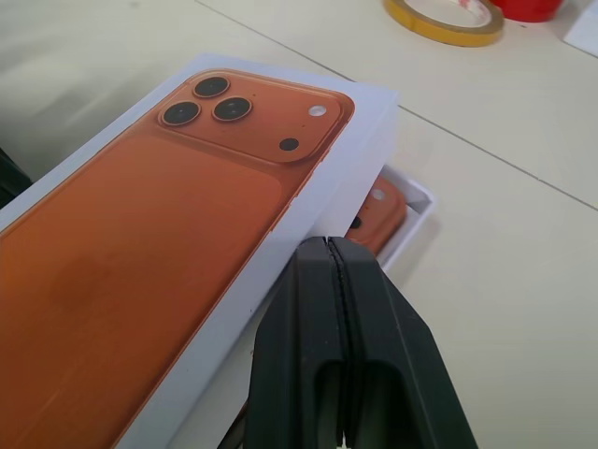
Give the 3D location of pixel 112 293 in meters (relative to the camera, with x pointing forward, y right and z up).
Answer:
(0.090, -0.045, -0.017)

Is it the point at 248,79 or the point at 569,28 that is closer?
the point at 248,79

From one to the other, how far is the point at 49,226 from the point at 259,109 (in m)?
0.08

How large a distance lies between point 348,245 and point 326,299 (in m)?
0.02

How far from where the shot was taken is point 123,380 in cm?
7.6

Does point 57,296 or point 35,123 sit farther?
point 35,123

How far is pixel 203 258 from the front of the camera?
93 millimetres

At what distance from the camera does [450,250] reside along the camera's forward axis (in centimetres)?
17.5

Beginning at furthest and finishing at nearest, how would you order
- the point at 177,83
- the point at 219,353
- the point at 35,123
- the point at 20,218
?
1. the point at 35,123
2. the point at 177,83
3. the point at 20,218
4. the point at 219,353

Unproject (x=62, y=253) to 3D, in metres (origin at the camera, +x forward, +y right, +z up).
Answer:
(0.099, -0.063, -0.008)

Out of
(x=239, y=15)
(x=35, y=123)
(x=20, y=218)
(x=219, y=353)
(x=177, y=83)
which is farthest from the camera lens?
(x=239, y=15)

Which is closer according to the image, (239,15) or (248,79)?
(248,79)

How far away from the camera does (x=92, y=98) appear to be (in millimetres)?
223

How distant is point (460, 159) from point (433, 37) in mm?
147

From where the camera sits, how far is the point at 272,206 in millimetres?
102

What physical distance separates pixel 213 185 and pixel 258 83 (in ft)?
0.18

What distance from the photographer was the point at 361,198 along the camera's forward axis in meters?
0.12

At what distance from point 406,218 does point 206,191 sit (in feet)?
0.31

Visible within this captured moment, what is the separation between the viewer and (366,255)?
0.08m

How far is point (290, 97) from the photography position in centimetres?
13.5

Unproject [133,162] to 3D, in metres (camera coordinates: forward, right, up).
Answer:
(0.120, -0.053, 0.020)

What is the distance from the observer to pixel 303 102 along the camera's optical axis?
0.435 ft

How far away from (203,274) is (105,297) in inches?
0.97
